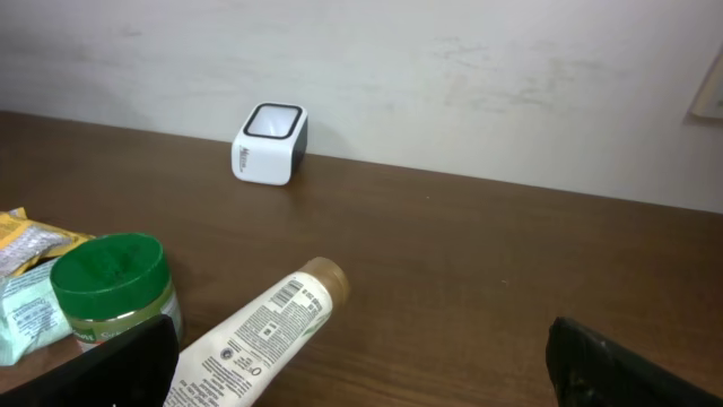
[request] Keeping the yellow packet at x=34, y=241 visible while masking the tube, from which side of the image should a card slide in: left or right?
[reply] right
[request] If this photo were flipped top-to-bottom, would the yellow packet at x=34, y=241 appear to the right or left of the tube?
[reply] left
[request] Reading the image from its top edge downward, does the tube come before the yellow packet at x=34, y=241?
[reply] no
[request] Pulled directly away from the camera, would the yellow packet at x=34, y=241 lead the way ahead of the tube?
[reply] yes
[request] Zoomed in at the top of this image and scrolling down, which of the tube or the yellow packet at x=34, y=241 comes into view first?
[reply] the yellow packet
